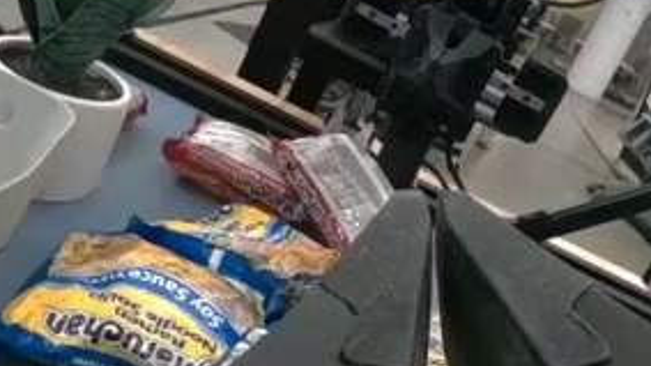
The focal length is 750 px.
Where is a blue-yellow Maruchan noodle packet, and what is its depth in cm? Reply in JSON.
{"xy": [120, 311], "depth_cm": 35.8}
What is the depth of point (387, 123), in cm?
76.3
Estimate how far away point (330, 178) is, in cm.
60.5
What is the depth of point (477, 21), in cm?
59.9
